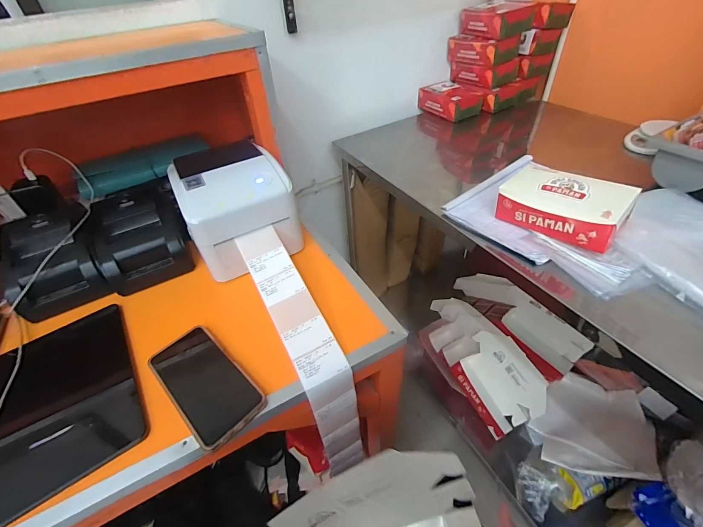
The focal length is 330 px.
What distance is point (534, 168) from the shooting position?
61.4cm

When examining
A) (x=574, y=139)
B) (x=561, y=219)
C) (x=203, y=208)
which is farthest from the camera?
(x=574, y=139)

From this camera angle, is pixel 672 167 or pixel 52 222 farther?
pixel 672 167

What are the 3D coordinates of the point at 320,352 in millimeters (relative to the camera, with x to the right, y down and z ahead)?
(-40, 115, 426)

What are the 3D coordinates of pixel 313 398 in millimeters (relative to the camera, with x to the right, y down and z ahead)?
(-48, 167, 411)

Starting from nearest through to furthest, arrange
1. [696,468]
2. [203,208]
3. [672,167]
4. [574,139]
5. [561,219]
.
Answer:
1. [203,208]
2. [561,219]
3. [672,167]
4. [696,468]
5. [574,139]

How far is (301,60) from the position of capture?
2.794 feet

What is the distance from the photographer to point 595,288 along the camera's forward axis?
49.7cm

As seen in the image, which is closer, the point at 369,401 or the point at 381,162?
the point at 369,401

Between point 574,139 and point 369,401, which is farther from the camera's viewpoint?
point 574,139

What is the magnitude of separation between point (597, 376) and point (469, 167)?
78.7 cm

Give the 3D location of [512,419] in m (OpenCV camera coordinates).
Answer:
(0.514, 0.498, 1.074)

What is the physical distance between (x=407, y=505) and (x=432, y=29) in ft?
3.88

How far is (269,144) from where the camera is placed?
62.2 cm

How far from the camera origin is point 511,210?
59.1cm

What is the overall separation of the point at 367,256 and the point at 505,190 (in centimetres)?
72.8

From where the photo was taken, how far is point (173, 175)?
52.3 centimetres

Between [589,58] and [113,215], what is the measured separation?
1.36 m

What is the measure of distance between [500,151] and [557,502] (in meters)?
1.13

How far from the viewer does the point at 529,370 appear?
1.06m

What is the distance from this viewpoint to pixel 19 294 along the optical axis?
1.570 feet

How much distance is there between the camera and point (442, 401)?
119.0 cm

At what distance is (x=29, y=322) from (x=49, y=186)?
265 mm
